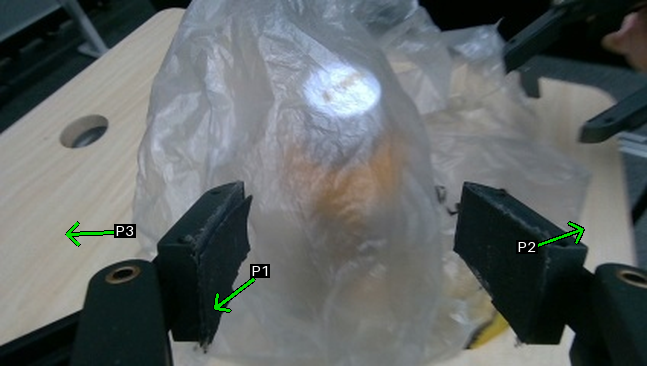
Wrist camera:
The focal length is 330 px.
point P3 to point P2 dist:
430mm
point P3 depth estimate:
281mm
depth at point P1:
77mm
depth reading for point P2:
267mm
